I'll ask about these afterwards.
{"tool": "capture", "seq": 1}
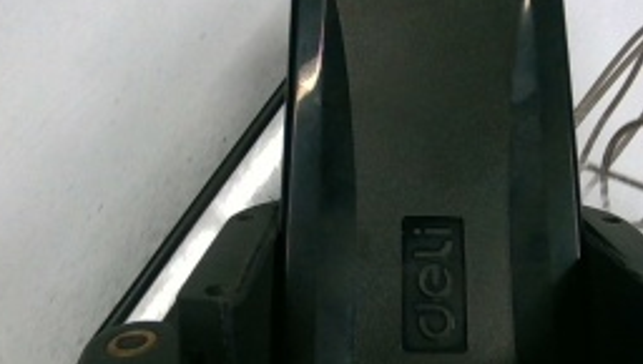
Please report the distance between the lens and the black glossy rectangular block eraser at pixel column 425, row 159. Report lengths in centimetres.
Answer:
Its depth is about 7.9 centimeters.
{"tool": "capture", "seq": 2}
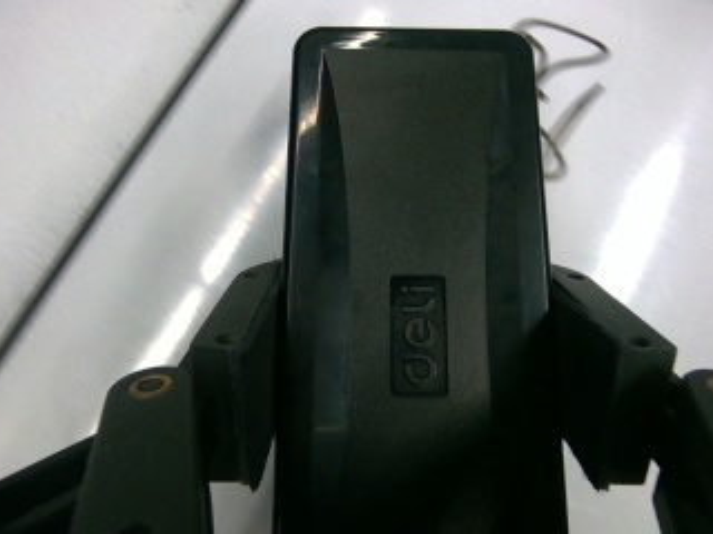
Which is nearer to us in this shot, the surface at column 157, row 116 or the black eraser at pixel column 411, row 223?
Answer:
Going with the black eraser at pixel column 411, row 223.
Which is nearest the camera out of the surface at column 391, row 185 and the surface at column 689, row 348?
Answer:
The surface at column 391, row 185 is the nearer one.
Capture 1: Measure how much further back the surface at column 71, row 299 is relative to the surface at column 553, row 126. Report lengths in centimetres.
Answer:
By about 4.3 centimeters.
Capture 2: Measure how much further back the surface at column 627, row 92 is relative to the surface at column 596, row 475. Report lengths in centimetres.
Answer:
My estimate is 6.0 centimeters.
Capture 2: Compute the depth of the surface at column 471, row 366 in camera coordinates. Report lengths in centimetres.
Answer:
7.5 centimeters.
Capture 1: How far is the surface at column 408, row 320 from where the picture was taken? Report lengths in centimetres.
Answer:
The surface at column 408, row 320 sits about 7.3 centimeters away.
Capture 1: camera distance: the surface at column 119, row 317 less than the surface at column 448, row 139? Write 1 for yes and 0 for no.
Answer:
0
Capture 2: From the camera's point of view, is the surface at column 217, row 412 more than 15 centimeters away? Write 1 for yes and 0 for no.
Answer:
0
